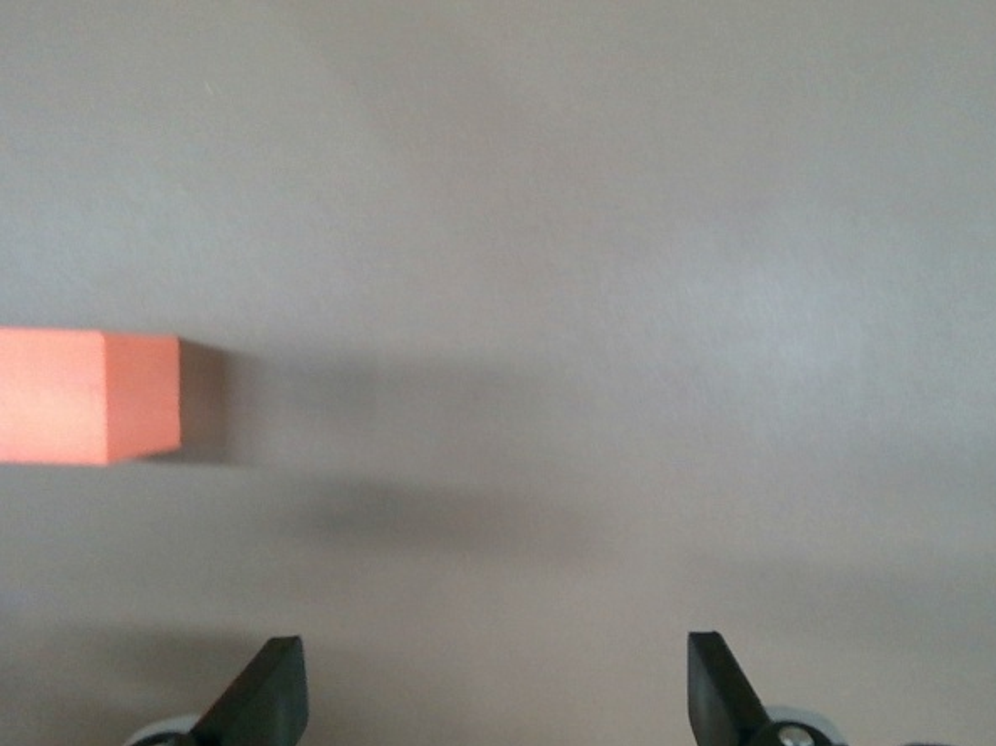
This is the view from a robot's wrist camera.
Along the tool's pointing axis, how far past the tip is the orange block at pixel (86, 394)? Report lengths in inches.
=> Roughly 5.7 in
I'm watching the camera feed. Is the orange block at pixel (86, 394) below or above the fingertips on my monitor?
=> Above
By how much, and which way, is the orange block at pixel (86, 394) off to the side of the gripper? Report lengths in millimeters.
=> Left: 200 mm
